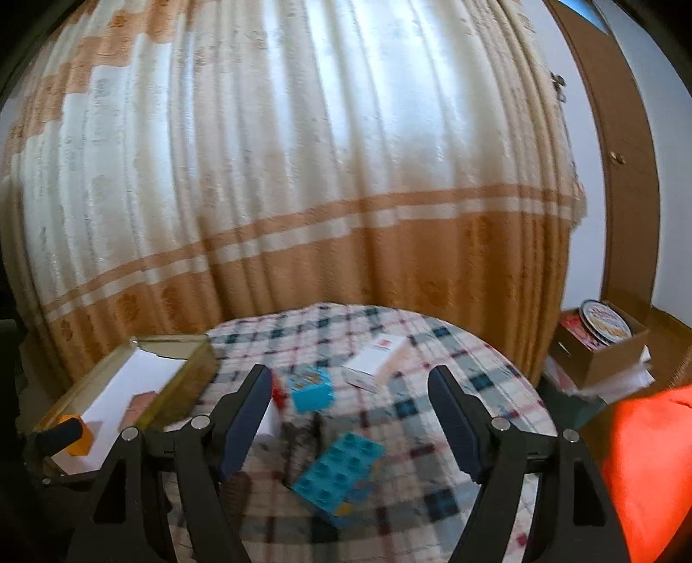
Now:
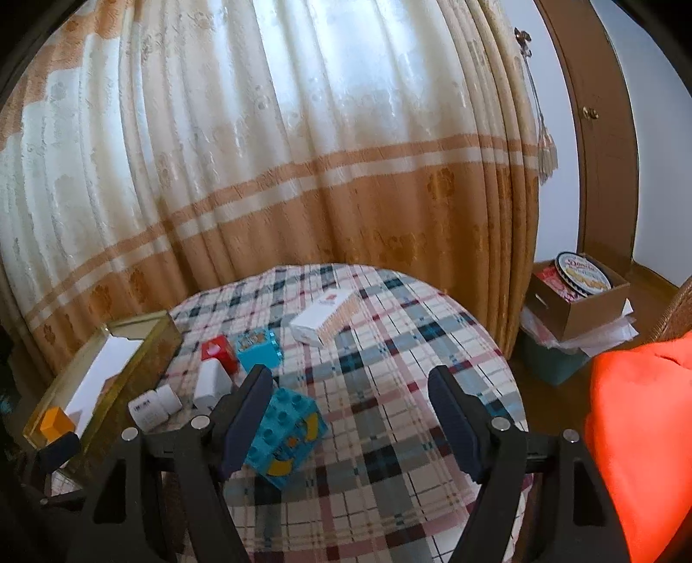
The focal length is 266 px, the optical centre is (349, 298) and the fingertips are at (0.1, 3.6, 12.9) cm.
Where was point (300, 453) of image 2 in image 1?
[362, 495]
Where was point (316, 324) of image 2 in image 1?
[371, 369]
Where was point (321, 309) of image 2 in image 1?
[375, 354]
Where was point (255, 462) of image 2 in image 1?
[326, 505]
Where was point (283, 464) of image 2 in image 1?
[347, 506]
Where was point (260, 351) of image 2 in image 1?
[315, 391]
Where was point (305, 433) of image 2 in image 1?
[370, 477]
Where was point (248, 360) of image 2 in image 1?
[302, 399]
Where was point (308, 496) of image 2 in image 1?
[367, 534]
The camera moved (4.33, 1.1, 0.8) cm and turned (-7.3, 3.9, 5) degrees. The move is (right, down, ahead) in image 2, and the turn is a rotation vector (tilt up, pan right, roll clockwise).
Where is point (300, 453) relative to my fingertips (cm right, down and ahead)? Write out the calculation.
Same point in image 1: (362, 495)
Lens distortion: too large to triangulate
Depth by eye ≈ 15.9 cm
Right of the camera ≈ -3.3 cm
Down from the camera ≈ 10.7 cm
Offset = (right, down, depth) - fingertips = (-3.3, 10.7, 15.9) - (0.1, 3.6, 12.9) = (-3.4, 7.1, 3.0) cm
Between the fingers? no
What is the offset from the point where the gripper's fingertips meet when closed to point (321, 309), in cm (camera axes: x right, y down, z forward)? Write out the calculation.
Same point in image 1: (375, 354)
Lens distortion: small
With the camera's turn undone = (375, 354) rotated by (7.3, -3.9, -5) degrees = (360, 318)
Shift in x = 360 - 321 = 39 px
Pixels from centre = 360 - 349 = 11 px
Depth = (focal length * move right - pixels from centre * move ahead) / shift = (266 * 4.33 - 11 * 0.8) / 39 = (1151.78 - 8.8) / 39 = 1142.98 / 39 = 29.3 cm
Right of the camera = (x - centre x) * depth / focal length = (321 - 349) * 29.3 / 266 = -3.1 cm
Down from the camera = (y - centre y) * depth / focal length = (309 - 298) * 29.3 / 266 = 1.2 cm
Offset = (right, down, depth) - fingertips = (-3.1, 1.2, 29.3) - (0.1, 3.6, 12.9) = (-3.2, -2.4, 16.4) cm
Between the fingers? no
